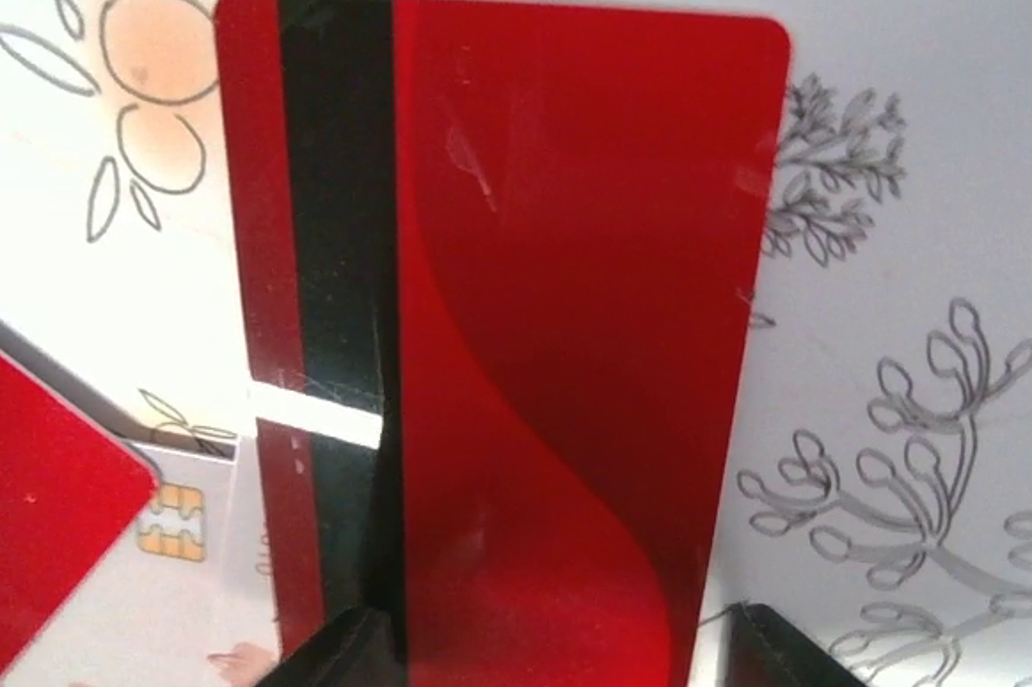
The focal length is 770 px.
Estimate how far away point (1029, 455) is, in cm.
8.4
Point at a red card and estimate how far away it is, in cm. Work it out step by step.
Pixel: (540, 299)
Edges: (251, 341), (737, 369)
Apparent size = √((737 − 251)² + (369 − 341)²) = 487 px
Actual size ≈ 5.5 cm
Distance from the camera = focal length × actual size / apparent size = 770 × 5.5 / 487 = 8.7 cm
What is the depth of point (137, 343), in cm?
8.9
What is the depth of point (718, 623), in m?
0.098
